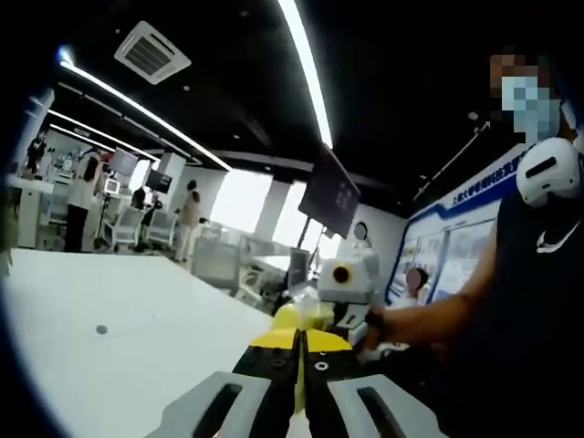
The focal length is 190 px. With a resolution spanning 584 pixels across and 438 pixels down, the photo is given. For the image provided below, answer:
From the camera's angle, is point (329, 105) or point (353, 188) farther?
point (329, 105)

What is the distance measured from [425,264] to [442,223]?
640mm

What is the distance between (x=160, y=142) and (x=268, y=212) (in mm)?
4036

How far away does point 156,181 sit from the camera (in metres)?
2.613

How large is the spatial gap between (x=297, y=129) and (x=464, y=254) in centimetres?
300.2

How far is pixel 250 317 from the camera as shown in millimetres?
772

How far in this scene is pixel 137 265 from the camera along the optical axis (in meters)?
0.712

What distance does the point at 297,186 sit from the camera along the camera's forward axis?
16.033ft

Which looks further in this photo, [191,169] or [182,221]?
[191,169]

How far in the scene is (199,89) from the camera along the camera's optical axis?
2.022 metres

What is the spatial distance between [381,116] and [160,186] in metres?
3.708

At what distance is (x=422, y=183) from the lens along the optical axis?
3.028m

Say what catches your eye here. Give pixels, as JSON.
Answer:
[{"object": "bag", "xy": [306, 314]}]

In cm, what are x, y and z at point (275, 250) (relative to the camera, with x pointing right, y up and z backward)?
(-58.0, -27.8, -420.5)

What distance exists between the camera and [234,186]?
5.177 meters

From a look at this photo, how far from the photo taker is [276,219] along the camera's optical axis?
4839 mm

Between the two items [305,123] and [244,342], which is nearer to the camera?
[244,342]

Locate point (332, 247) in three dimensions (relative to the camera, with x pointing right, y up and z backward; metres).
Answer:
(0.660, -0.214, -4.109)
